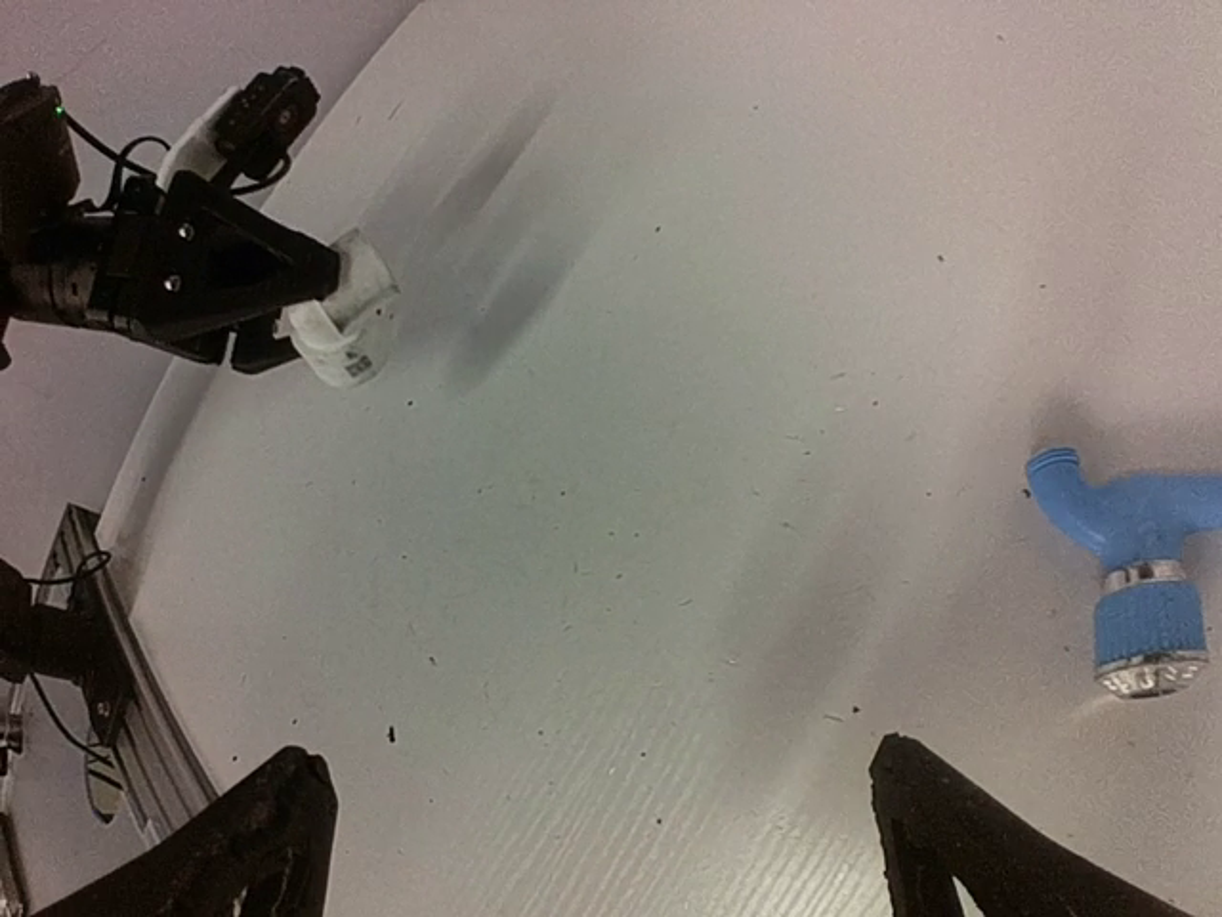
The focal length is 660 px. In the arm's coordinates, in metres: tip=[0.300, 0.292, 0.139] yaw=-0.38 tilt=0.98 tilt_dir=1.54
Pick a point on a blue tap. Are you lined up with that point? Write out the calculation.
Blue tap: pixel (1137, 554)
Going straight down, the gripper lands at: (790, 753)
Offset right in the image ≈ 0.123 m
Offset up in the image ≈ 0.043 m
Image right, in the arm's axes = (cos(yaw), sin(yaw)) = (cos(-0.38), sin(-0.38)) = (0.929, -0.371)
Image up, in the arm's axes = (-sin(yaw), cos(yaw)) = (0.371, 0.929)
Move = offset right · image right + offset up · image up = 0.123 · (0.929, -0.371) + 0.043 · (0.371, 0.929) = (0.130, -0.006) m
Target = tip + move = (0.300, 0.292) + (0.130, -0.006) = (0.430, 0.286) m
Distance to move = √(0.130² + (-0.006)²) = 0.130 m
Lined up (within 0.02 m)? 0.130 ≥ 0.02, so no
